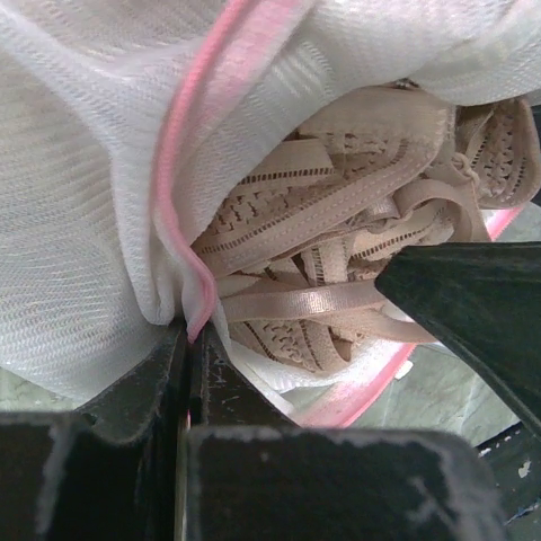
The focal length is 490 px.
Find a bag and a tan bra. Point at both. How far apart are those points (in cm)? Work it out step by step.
Bag: at (45, 132), depth ≈ 9.1 cm
Tan bra: at (383, 177), depth ≈ 11.1 cm
Gap across the image ≈ 7.0 cm
Depth gap = 11.1 − 9.1 = 2.0 cm
Distance = √(gap across the image² + depth gap²) = √(7.0² + 2.0²) = 7.3 cm
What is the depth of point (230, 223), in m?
0.122
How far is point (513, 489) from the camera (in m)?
0.274
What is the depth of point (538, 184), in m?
0.117
